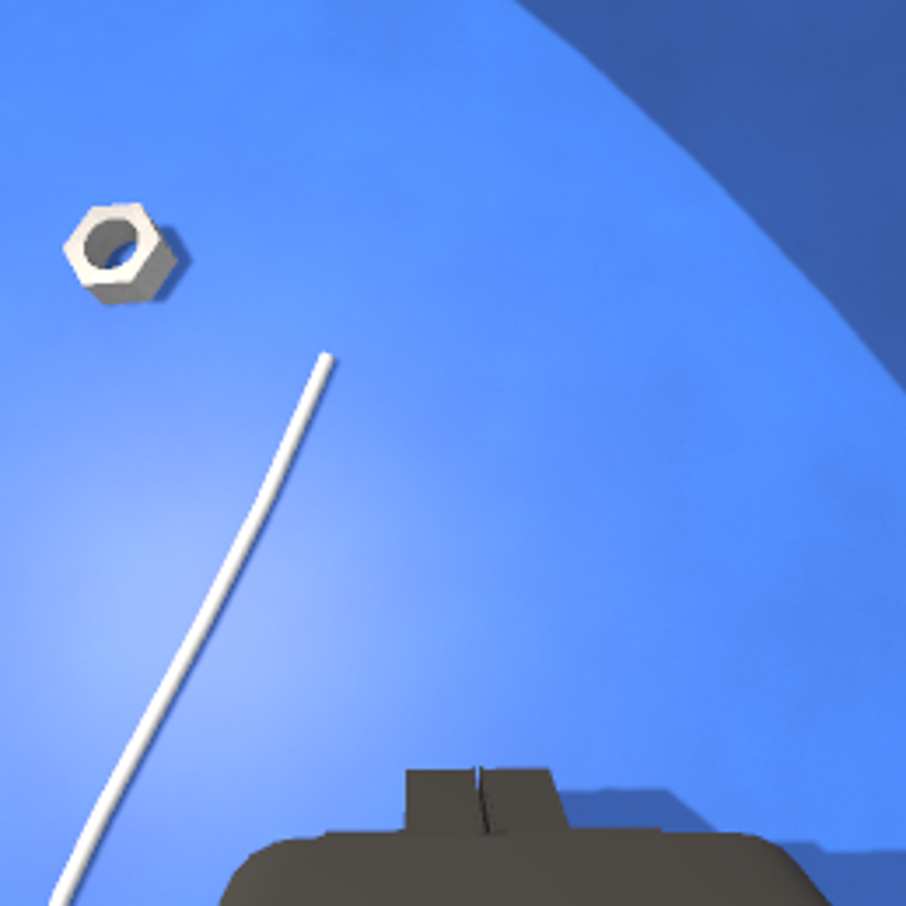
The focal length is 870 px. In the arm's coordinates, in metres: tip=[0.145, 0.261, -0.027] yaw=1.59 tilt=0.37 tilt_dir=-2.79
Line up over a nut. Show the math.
Nut: pixel (106, 243)
Spot straight below the gripper: (492, 782)
Error right in the image ≈ -0.109 m
Error up in the image ≈ 0.150 m
Image right, in the arm's axes = (cos(yaw), sin(yaw)) = (cos(1.59), sin(1.59)) = (-0.019, 1.000)
Image up, in the arm's axes = (-sin(yaw), cos(yaw)) = (-1.000, -0.019)
Move = error right * image right + error up * image up = -0.109 * (-0.019, 1.000) + 0.150 * (-1.000, -0.019) = (-0.148, -0.112) m
New position = tip + move = (0.145, 0.261) + (-0.148, -0.112) = (-0.003, 0.149) m
Distance to move = sqrt((-0.148)^2 + (-0.112)^2) = 0.186 m
Lined up to begin with (within 0.02 m)? 0.186 >= 0.02, so no
